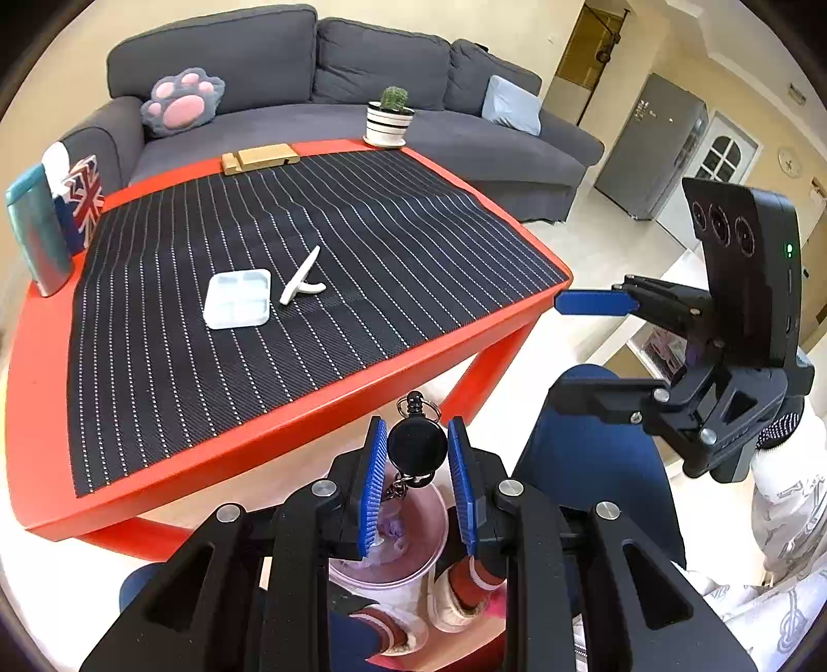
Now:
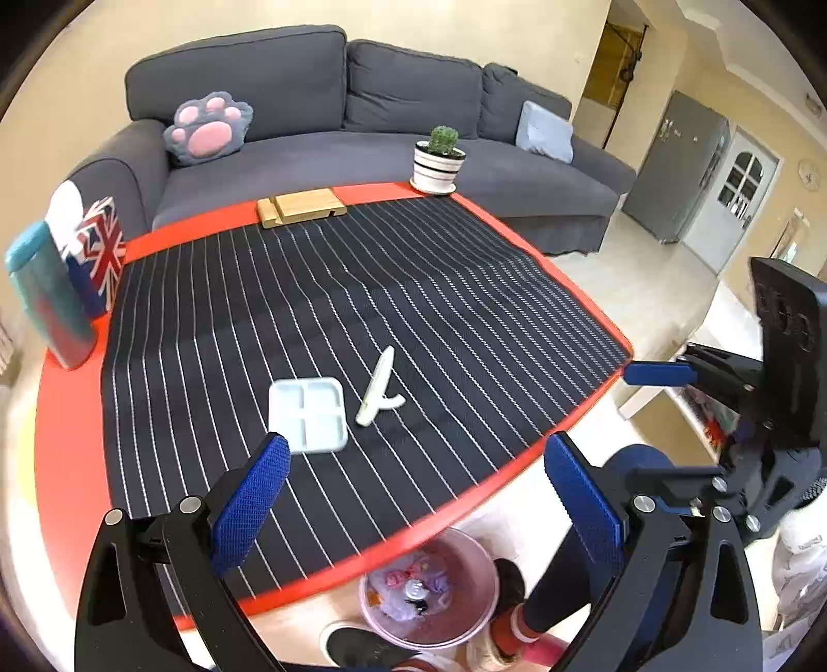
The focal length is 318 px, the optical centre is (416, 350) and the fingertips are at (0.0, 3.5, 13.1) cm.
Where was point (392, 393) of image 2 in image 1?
[314, 281]
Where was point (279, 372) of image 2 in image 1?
[221, 269]
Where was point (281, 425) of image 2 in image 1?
[215, 305]
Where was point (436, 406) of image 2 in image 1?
[357, 296]
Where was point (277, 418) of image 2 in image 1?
[212, 301]
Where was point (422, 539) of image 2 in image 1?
[328, 404]
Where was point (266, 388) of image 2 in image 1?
[208, 280]
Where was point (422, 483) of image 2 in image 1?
[334, 355]
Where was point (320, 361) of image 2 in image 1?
[257, 261]
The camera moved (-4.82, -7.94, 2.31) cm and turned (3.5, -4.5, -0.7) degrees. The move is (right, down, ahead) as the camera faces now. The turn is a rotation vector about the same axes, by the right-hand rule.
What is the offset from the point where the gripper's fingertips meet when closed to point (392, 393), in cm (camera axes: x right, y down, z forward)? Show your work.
Match in image 1: (314, 281)
Lens distortion: small
Without the rotation = (314, 281) rotated by (-3.5, 4.5, 0.7) degrees = (343, 301)
Disparity in y = 301 - 393 = -92 px
Pixels from centre = 301 - 350 = -49 px
Depth = (focal length * move down - pixels from centre * move ahead) / disparity = (318 * (-7.94) - (-49) * 2.31) / (-92) = (-2524.92 - (-113.19)) / (-92) = -2411.73 / (-92) = 26.2 cm
Right of the camera = (x - centre x) * depth / focal length = (392 - 416) * 26.2 / 318 = -2.0 cm
Down from the camera = (y - centre y) * depth / focal length = (393 - 350) * 26.2 / 318 = 3.5 cm
Offset = (right, down, depth) - fingertips = (-2.0, 3.5, 26.2) - (0.0, 3.5, 13.1) = (-2.0, 0.0, 13.1) cm
Is that point where the fingertips would close? no
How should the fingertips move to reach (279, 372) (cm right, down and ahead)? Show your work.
Match in image 1: (221, 269)
Lens distortion: too large to triangulate
Estimated depth: about 25.4 cm
Right of the camera: about -11.7 cm
Down from the camera: about 1.9 cm
Offset = (right, down, depth) - fingertips = (-11.7, 1.9, 25.4) - (0.0, 3.5, 13.1) = (-11.7, -1.6, 12.3) cm
Is that point where the fingertips would close? no
